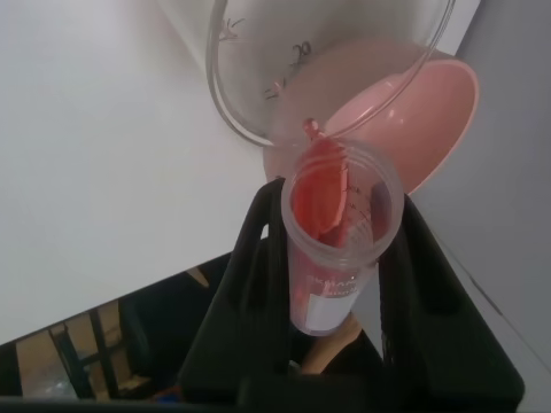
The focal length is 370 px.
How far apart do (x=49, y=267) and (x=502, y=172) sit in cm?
37.3

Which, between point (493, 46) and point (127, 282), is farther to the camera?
point (127, 282)

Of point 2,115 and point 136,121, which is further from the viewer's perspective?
point 136,121

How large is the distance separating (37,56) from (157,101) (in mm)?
59

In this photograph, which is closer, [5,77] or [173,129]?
[5,77]

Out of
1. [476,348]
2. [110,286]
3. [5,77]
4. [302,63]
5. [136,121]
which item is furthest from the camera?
[110,286]

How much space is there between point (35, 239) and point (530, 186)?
37.3cm

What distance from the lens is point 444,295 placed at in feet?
0.265

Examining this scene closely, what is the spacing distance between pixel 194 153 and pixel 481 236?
291 millimetres

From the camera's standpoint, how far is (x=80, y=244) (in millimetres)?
277

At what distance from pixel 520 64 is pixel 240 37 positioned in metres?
0.211

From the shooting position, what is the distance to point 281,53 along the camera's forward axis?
0.228 m

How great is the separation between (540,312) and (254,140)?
30.7 centimetres

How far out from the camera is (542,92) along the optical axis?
0.258m

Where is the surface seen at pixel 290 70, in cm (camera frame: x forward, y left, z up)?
(24.1, -1.0, 8.8)

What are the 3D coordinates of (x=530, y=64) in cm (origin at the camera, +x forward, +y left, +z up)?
(25.9, -18.7, 10.4)

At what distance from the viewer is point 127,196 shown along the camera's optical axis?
0.861 feet

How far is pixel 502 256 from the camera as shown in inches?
13.68

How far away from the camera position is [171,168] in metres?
0.261

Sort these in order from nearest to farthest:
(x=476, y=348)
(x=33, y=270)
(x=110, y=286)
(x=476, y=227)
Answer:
(x=476, y=348)
(x=33, y=270)
(x=110, y=286)
(x=476, y=227)

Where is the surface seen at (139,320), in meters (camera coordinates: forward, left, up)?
(0.848, 0.302, -0.256)

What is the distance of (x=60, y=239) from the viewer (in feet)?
0.864

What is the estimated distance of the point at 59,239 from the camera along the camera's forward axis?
0.263 meters
